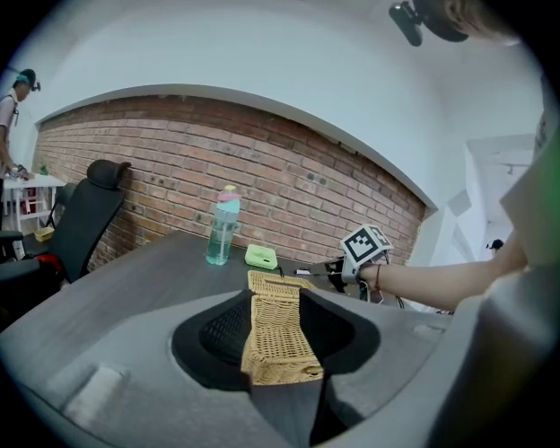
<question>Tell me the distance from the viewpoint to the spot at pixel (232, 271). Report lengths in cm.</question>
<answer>It's 44.2 cm away.</answer>
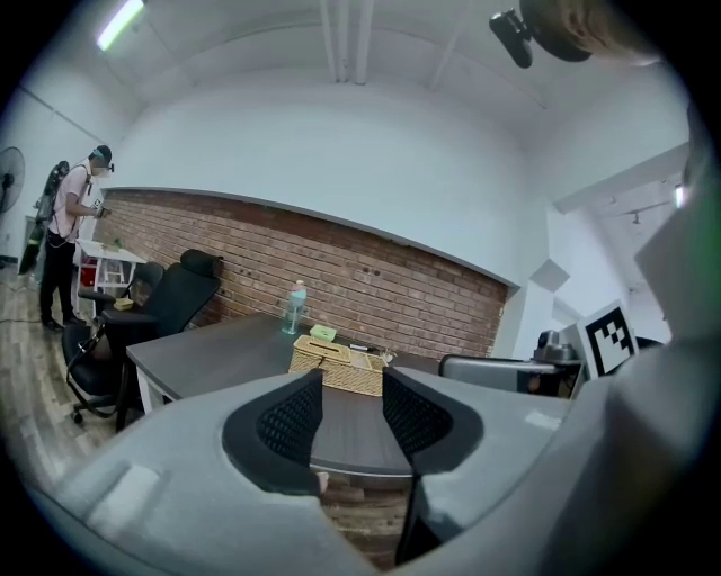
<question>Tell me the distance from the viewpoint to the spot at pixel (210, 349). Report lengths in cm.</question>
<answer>It's 41.8 cm away.</answer>
